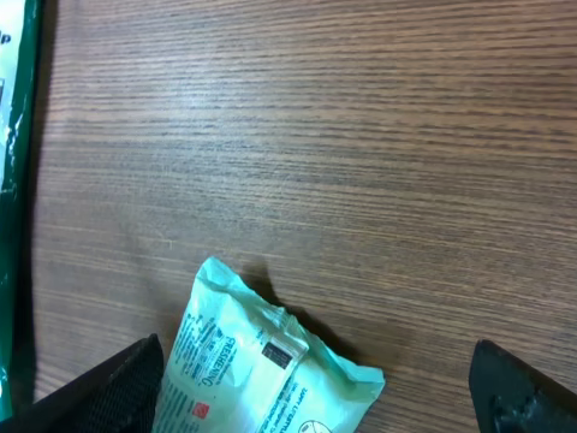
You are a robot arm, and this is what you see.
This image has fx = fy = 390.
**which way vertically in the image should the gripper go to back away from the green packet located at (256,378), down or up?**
up

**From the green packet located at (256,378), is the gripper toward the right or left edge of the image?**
right

